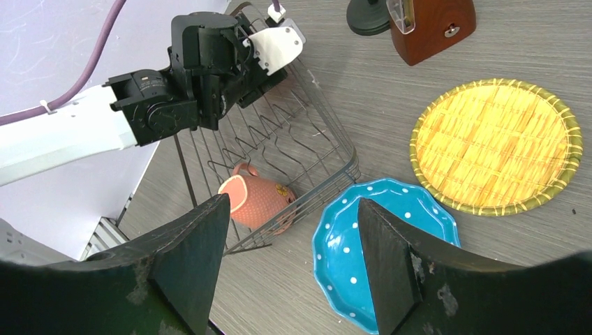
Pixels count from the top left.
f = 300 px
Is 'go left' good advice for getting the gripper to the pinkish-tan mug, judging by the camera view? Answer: yes
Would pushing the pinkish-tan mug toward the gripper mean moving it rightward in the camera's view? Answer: yes
